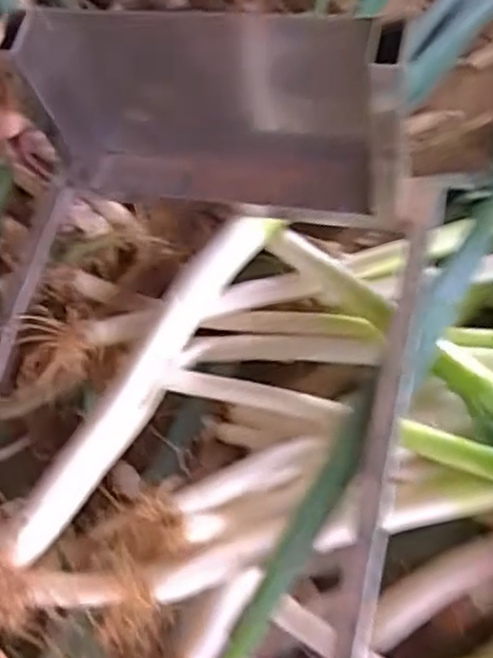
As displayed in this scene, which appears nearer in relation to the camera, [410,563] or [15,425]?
[410,563]

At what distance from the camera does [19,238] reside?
66.2 cm

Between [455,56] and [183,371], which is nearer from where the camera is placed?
[183,371]

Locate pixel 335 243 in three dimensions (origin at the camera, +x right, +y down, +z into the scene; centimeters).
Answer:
(8.2, -8.0, 66.3)

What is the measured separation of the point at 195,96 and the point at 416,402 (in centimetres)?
37.3

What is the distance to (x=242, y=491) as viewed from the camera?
1.808 feet

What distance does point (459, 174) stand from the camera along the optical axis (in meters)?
0.71

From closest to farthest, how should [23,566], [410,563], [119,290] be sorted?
[23,566]
[410,563]
[119,290]

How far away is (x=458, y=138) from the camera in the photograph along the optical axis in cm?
74.1

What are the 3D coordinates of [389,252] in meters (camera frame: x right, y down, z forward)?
(0.127, -0.069, 0.638)

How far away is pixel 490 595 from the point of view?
571 millimetres

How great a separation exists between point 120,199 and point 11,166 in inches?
4.79

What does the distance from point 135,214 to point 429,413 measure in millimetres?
318

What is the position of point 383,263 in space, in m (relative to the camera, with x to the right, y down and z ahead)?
(0.122, -0.059, 0.640)

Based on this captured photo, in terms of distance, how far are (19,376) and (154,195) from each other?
7.89 inches

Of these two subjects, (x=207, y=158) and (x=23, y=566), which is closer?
(x=23, y=566)

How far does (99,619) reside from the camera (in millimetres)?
532

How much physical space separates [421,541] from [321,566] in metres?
0.09

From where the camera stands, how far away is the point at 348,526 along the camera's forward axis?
519 mm

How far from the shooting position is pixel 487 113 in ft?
2.47

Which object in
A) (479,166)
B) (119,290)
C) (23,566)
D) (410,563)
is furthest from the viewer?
(479,166)

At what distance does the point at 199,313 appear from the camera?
0.61m

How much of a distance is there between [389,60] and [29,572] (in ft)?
1.44
